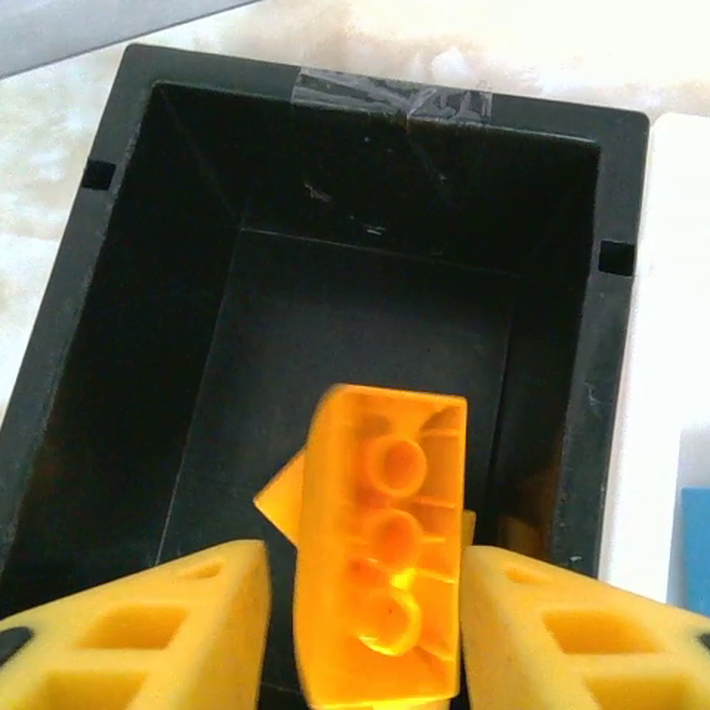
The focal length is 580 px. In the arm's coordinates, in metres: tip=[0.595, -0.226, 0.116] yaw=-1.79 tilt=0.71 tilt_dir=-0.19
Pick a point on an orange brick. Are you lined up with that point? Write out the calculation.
Orange brick: pixel (386, 548)
Spot straight below the gripper: (368, 559)
Gap right in the picture: about 0.003 m
Gap up in the picture: about 0.003 m
Picture right, in the arm's axes = (cos(yaw), sin(yaw)) = (cos(-1.79), sin(-1.79)) = (-0.217, -0.976)
Picture up, in the arm's axes = (-sin(yaw), cos(yaw)) = (0.976, -0.217)
Move = gap right * picture right + gap up * picture up = 0.003 * (-0.217, -0.976) + 0.003 * (0.976, -0.217) = (0.002, -0.004) m
Target = tip + move = (0.595, -0.226) + (0.002, -0.004) = (0.597, -0.230) m
Length of the move = sqrt(0.002^2 + (-0.004)^2) = 0.004 m
Lined up (within 0.02 m)? 0.004 < 0.02, so yes
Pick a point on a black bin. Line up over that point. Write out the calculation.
Black bin: pixel (76, 311)
Spot straight below the gripper: (368, 559)
Gap right in the picture: about -0.062 m
Gap up in the picture: about 0.050 m
Picture right, in the arm's axes = (cos(yaw), sin(yaw)) = (cos(-1.79), sin(-1.79)) = (-0.217, -0.976)
Picture up, in the arm's axes = (-sin(yaw), cos(yaw)) = (0.976, -0.217)
Move = gap right * picture right + gap up * picture up = -0.062 * (-0.217, -0.976) + 0.050 * (0.976, -0.217) = (0.062, 0.050) m
Target = tip + move = (0.595, -0.226) + (0.062, 0.050) = (0.657, -0.176) m
Length of the move = sqrt(0.062^2 + 0.050^2) = 0.080 m
Lined up already (within 0.02 m)? 0.080 >= 0.02, so no
